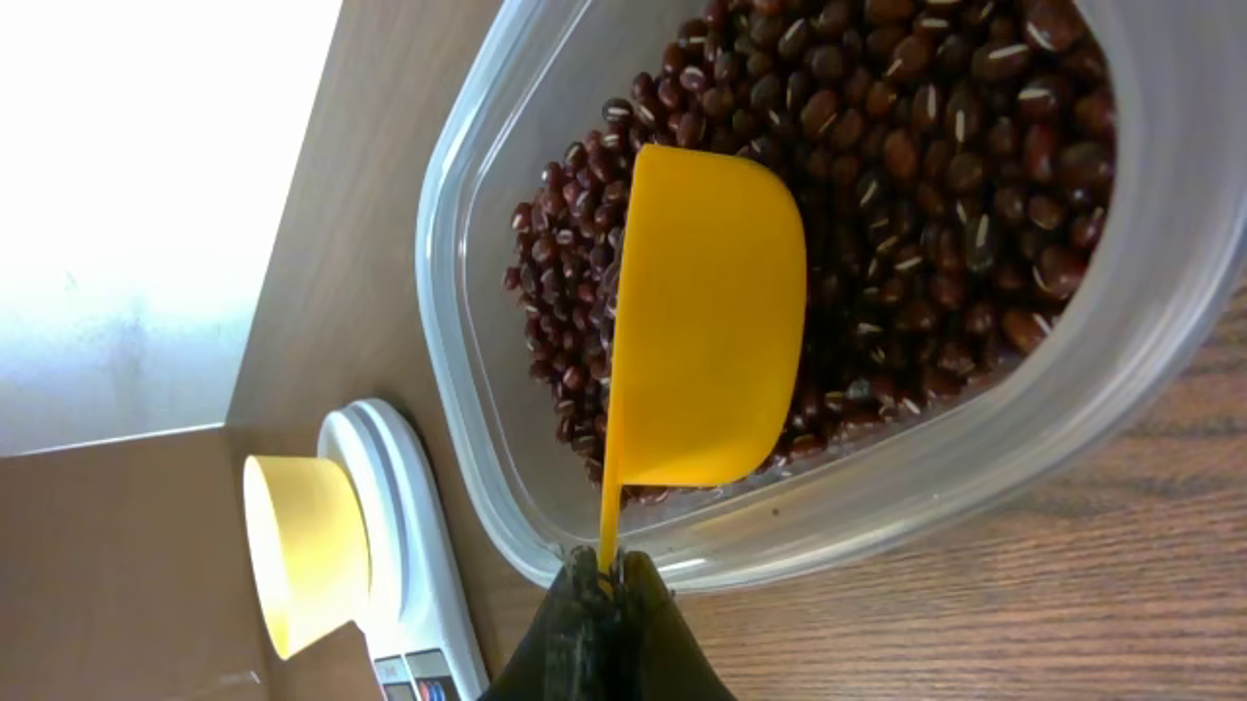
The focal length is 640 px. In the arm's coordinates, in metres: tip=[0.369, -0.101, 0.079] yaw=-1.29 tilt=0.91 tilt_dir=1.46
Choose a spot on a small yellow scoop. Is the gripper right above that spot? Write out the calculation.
Small yellow scoop: at (712, 269)
Spot straight below the gripper: (695, 551)
Offset right in the picture: about -0.005 m (measured in the arm's xy plane; from this camera angle, the point appears right of the landing spot)
Offset up in the picture: about 0.047 m
Picture right, in the arm's axes = (cos(yaw), sin(yaw)) = (cos(-1.29), sin(-1.29)) = (0.277, -0.961)
Picture up, in the arm's axes = (-sin(yaw), cos(yaw)) = (0.961, 0.277)
Move = offset right * picture right + offset up * picture up = -0.005 * (0.277, -0.961) + 0.047 * (0.961, 0.277) = (0.044, 0.018) m
New position = tip + move = (0.369, -0.101) + (0.044, 0.018) = (0.413, -0.083) m
Distance to move = sqrt(0.044^2 + 0.018^2) = 0.048 m
Lined up (within 0.02 m)? 0.048 >= 0.02, so no
